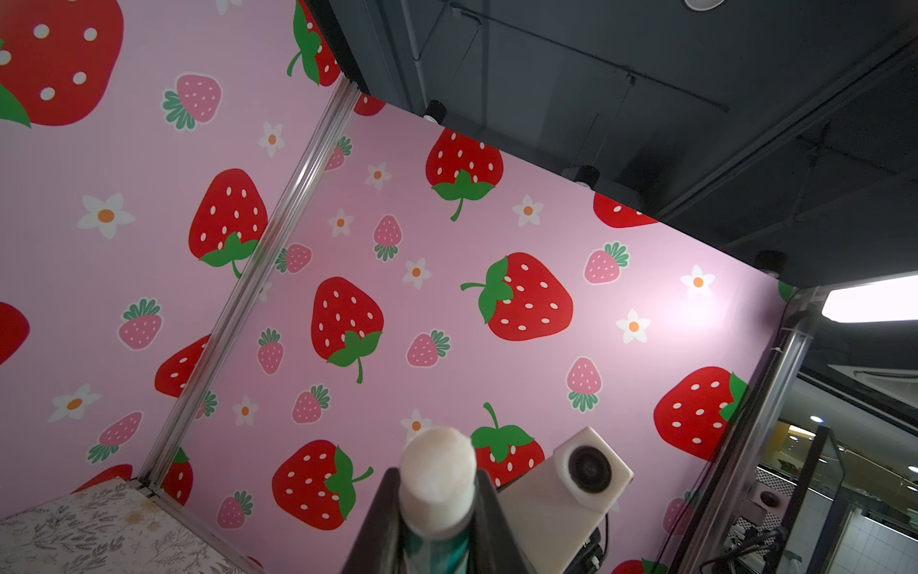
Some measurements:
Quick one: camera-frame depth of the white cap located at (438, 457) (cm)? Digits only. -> 7.1
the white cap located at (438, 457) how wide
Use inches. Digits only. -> 0.6
